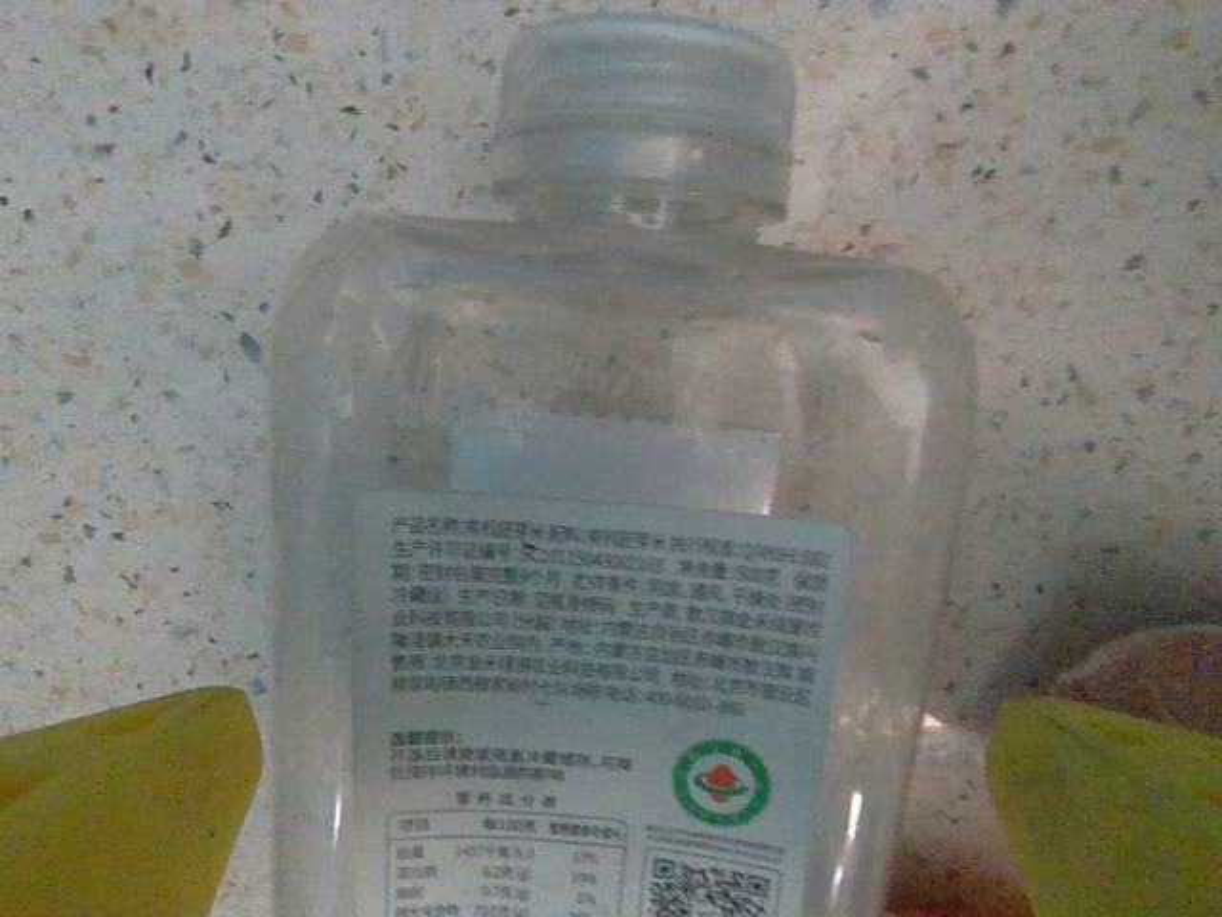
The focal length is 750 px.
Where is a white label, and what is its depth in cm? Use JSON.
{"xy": [592, 692], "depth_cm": 9.3}
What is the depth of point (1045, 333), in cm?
13.3
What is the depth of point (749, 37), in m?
0.121
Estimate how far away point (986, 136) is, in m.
0.127
